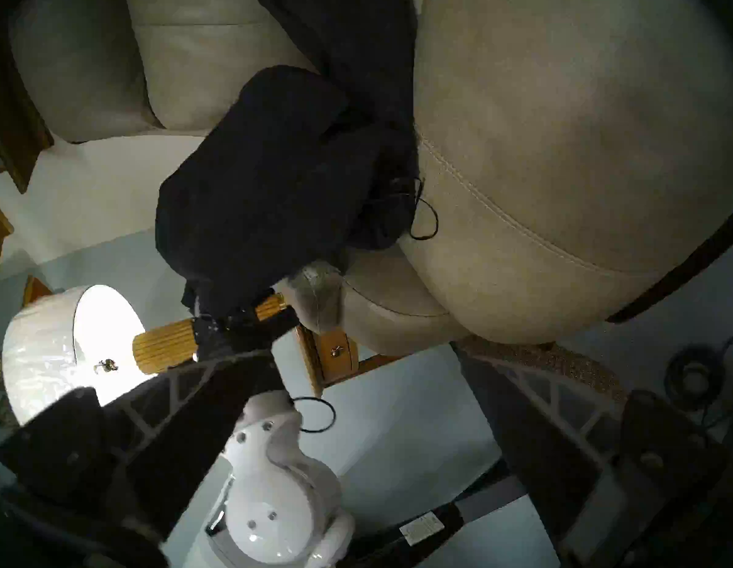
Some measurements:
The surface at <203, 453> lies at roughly 7.7 centimetres from the camera.
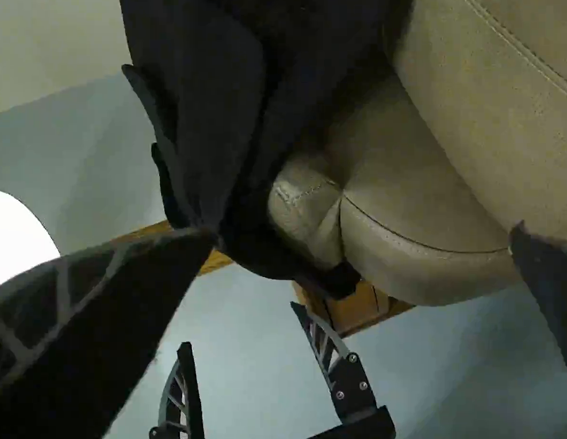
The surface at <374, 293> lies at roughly 74.5 centimetres from the camera.
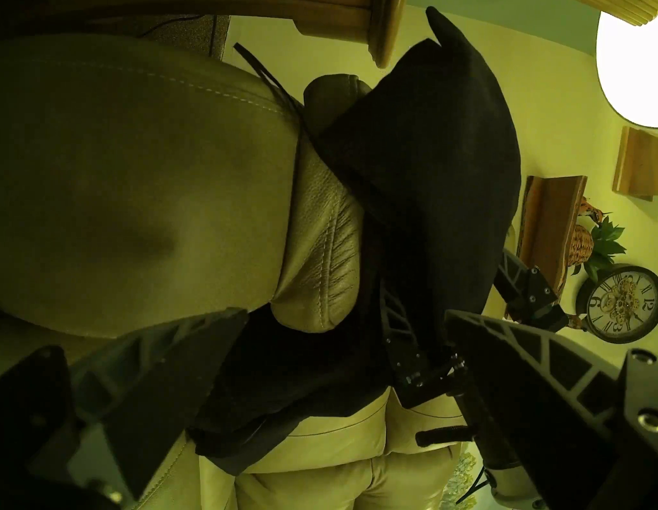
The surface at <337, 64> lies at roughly 114.7 centimetres from the camera.
